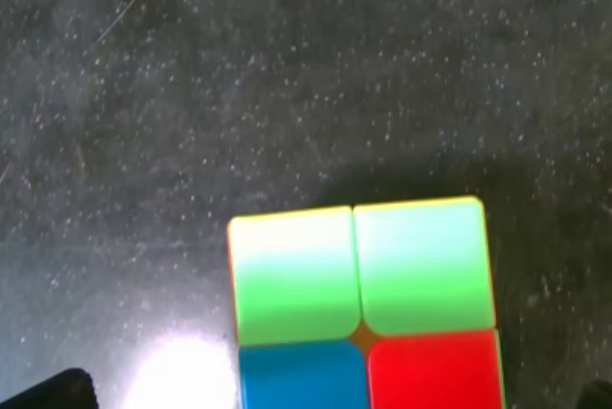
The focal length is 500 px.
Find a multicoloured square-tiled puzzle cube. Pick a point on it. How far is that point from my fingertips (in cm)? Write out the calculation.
Where the fingertips would meet: at (337, 385), depth ≈ 9.9 cm
Multicoloured square-tiled puzzle cube: at (374, 389), depth ≈ 9.6 cm
Ahead = object depth − fingertip depth = 9.6 − 9.9 = -0.3 cm
Right of the fingertips ≈ 0.7 cm
Down from the fingertips ≈ 0.0 cm
Distance = √(ahead² + right² + down²) = √((-0.3)² + 0.7² + 0.0²) = 0.8 cm
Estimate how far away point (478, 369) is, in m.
0.095
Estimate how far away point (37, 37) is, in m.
0.160
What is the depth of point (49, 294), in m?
0.154
